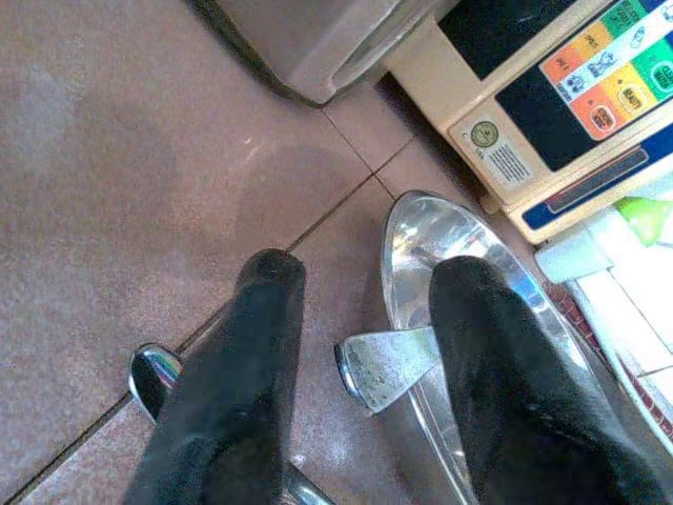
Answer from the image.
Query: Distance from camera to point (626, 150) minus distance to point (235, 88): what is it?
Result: Roughly 9.5 cm.
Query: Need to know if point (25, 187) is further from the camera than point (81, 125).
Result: No.
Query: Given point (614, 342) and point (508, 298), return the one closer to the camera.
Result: Point (508, 298).
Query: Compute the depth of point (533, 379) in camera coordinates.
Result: Roughly 6.1 cm.
